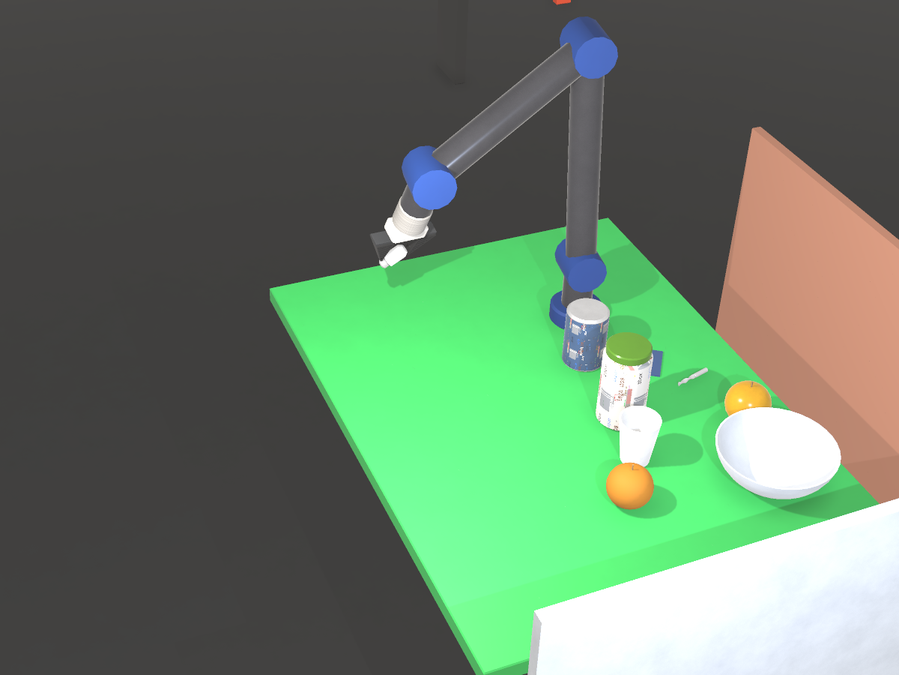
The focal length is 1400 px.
Say the depth of the spot at pixel (816, 466).
[1] 1.50 m
[2] 2.22 m
[3] 3.29 m
Answer: [2]
Say the depth of the cup at pixel (638, 433).
[1] 1.08 m
[2] 2.18 m
Answer: [2]
Say the depth of the spot at pixel (753, 148).
[1] 4.34 m
[2] 1.27 m
[3] 1.91 m
[4] 2.88 m
Answer: [4]
